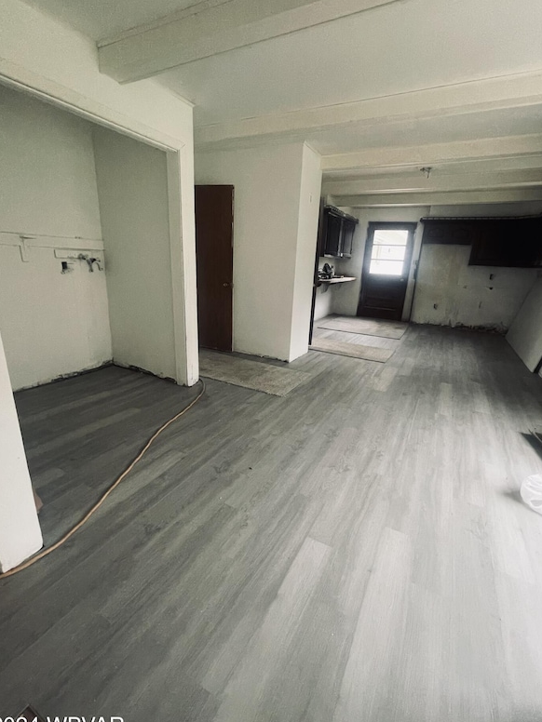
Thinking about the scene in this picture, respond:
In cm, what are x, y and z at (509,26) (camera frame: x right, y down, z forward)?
(141, -197, 193)

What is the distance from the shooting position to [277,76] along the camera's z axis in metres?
2.56

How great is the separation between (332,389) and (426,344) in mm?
3319

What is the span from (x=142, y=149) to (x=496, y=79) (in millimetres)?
3106

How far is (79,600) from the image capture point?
135cm

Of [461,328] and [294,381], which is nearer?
[294,381]

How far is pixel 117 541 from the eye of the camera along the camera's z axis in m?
1.65

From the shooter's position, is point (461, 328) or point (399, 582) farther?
point (461, 328)

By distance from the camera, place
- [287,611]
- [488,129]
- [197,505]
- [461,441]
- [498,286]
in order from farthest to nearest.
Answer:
1. [498,286]
2. [488,129]
3. [461,441]
4. [197,505]
5. [287,611]

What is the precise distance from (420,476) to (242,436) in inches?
53.7

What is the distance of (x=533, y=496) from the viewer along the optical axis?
80.4 inches

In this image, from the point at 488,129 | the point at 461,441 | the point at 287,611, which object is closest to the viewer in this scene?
the point at 287,611

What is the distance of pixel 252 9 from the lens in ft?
5.61

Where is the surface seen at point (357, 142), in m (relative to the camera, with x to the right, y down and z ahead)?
(1.00, -2.54, 3.80)

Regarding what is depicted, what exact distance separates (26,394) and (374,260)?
7753 mm

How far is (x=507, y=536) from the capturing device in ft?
5.89

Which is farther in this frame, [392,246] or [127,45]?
[392,246]

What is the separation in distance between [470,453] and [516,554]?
1.00 meters

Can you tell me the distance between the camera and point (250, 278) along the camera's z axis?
4.54 metres

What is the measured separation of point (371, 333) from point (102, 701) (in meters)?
6.56

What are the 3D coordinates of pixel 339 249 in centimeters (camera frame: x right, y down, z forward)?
(152, -246, 721)

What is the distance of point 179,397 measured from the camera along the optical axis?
3.35m

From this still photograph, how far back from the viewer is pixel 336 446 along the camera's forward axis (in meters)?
2.61
